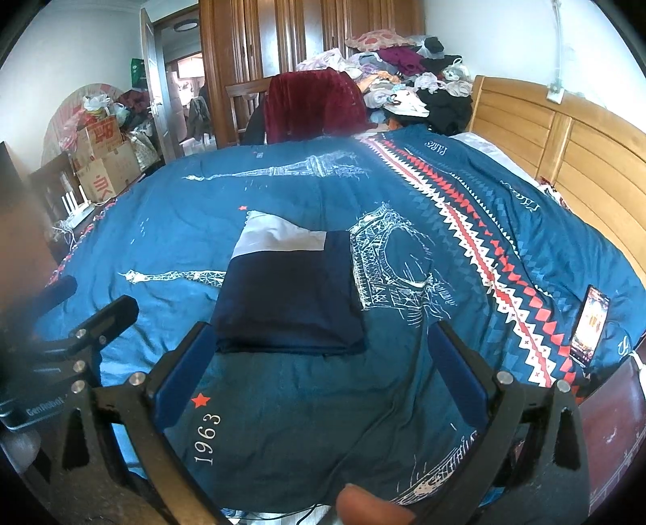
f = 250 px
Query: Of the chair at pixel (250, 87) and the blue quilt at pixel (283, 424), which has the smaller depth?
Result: the blue quilt
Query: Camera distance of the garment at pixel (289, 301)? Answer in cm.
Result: 43.1 centimetres
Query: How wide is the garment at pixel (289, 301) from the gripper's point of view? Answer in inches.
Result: 9.8 inches
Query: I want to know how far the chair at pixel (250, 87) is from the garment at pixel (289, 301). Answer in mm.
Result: 1894 millimetres
